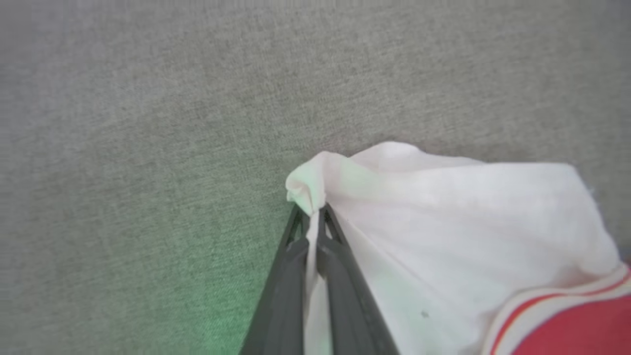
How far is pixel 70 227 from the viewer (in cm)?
11.5

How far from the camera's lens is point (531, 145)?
0.374 ft

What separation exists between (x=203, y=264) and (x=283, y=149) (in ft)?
0.22

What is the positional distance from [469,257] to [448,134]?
0.06 m

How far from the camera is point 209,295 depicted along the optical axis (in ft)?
0.37

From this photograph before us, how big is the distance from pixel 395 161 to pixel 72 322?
180 mm

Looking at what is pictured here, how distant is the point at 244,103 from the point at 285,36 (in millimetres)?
39

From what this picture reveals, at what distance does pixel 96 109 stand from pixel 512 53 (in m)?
0.21

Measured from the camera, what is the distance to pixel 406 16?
0.12 meters

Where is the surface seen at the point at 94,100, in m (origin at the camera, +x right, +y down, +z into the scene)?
(-0.111, -0.035, 0.117)

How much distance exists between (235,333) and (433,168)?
12.1 cm

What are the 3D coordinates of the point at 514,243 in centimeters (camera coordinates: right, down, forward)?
(9.2, 3.4, 10.7)

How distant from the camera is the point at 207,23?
11.8 cm

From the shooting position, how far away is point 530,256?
105 mm

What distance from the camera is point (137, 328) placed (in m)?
0.11

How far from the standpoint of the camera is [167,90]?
11.6 cm

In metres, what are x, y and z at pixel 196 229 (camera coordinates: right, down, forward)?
(-0.056, 0.028, 0.114)

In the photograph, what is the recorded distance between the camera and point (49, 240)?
0.378 ft
